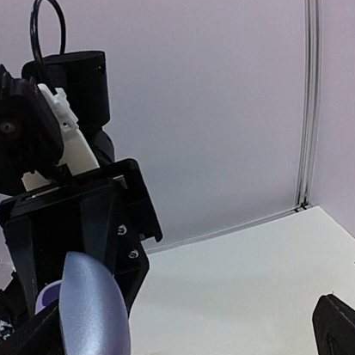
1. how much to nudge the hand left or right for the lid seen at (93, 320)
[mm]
left 31 mm
